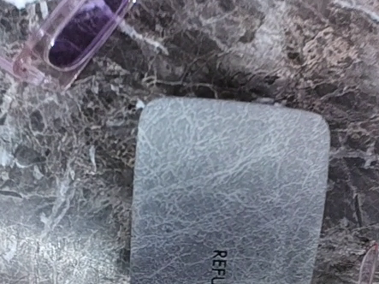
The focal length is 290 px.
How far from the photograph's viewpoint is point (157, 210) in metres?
0.09

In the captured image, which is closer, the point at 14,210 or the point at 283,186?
the point at 283,186

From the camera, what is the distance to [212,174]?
3.61 inches

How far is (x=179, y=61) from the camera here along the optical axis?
127 mm

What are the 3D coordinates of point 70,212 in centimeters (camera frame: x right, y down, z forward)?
(-5.7, 3.2, 12.8)

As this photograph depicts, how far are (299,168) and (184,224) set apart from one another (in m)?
0.04

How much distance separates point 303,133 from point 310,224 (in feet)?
0.10

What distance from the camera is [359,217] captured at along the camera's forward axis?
124mm

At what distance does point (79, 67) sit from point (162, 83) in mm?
40

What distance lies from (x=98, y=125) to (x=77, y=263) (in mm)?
68

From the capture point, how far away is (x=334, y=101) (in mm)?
125

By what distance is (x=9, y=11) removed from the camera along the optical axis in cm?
13.0

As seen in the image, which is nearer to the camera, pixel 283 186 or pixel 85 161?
pixel 283 186

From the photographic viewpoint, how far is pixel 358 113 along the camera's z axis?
0.12 meters

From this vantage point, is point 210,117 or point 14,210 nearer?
point 210,117

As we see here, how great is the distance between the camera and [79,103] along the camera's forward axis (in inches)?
5.05

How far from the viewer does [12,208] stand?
128 mm

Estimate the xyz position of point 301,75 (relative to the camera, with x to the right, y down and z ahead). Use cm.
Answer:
(5.1, -3.1, 12.6)

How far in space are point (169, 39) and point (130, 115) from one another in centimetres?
3.9

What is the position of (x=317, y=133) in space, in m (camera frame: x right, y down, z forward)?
(0.042, -0.003, 0.091)

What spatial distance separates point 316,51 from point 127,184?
107 millimetres
